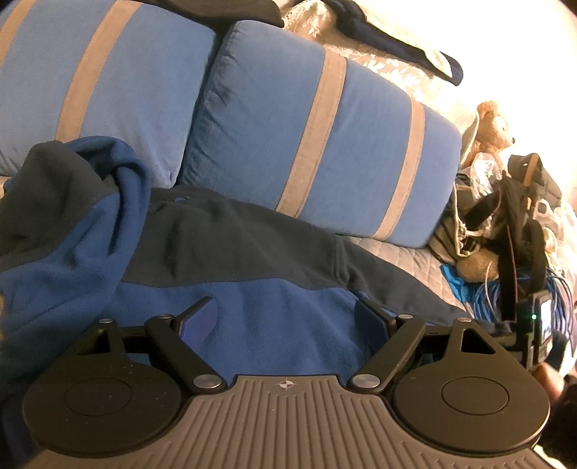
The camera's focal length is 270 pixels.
| depth reading for the teddy bear seen at (494, 126) (centimeters) | 67.3 |
| depth to the cushions seen at (324, 137) (centimeters) | 41.0 |
| the fleece seen at (252, 318) depth from viewpoint (centimeters) | 25.4 |
| farther target (the spot at (351, 66), the spot at (140, 73)) | spot at (351, 66) |
| range to the spot at (447, 262) (centimeters) | 58.5 |
| depth offset the spot at (492, 309) relative to the spot at (374, 289) (centimeters) | 9.2 |
| the cushions seen at (324, 137) ↔ the spot at (447, 262) distance (centimeters) | 44.2 |
